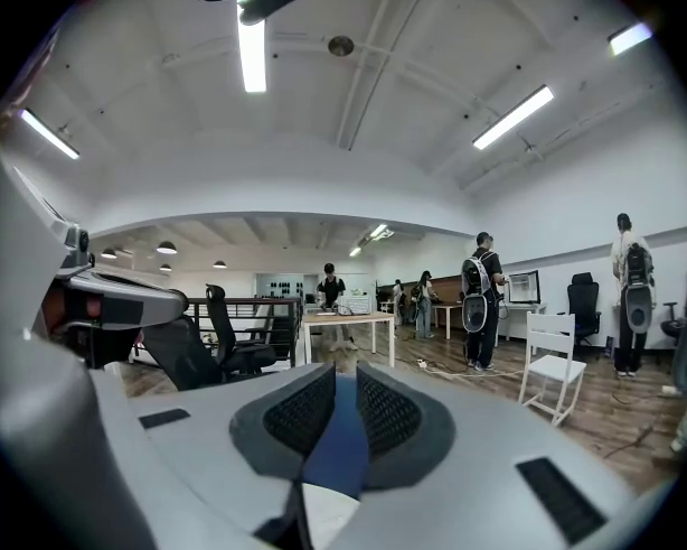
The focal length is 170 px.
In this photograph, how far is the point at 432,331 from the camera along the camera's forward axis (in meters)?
3.819

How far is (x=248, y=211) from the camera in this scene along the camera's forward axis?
1.883m

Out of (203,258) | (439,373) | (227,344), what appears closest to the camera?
(227,344)

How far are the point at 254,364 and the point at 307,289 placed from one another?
3888 mm

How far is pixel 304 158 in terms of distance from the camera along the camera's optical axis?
2107 millimetres

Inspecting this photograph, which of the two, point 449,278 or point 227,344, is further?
point 449,278

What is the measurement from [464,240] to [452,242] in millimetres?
416

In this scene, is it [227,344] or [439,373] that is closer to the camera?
[227,344]

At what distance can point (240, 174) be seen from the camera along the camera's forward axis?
6.159 feet

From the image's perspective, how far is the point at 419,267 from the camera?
4.773 meters

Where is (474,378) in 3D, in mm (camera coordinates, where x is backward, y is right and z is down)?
(-1384, 1462, 1147)

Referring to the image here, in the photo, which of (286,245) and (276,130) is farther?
(286,245)

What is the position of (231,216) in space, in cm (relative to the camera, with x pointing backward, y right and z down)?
(-195.1, -150.6, -78.3)

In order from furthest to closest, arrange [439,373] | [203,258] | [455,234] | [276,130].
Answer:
1. [203,258]
2. [455,234]
3. [276,130]
4. [439,373]

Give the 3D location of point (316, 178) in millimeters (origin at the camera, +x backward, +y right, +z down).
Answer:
(-2121, -382, -1329)

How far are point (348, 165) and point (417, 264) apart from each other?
362.9 cm

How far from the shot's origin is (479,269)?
1.624 metres

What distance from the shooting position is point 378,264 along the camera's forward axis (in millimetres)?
5535

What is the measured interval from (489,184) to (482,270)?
2.188 metres

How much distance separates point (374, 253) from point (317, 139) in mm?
3944

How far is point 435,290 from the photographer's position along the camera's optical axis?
416.4cm

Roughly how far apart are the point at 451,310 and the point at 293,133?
4906mm

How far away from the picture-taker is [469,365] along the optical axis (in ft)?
5.572
